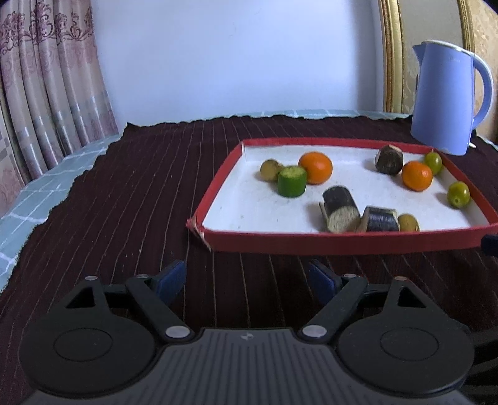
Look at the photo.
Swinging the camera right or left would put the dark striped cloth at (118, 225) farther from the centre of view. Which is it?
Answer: Right.
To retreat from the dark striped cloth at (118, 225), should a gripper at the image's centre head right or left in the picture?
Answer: Right.
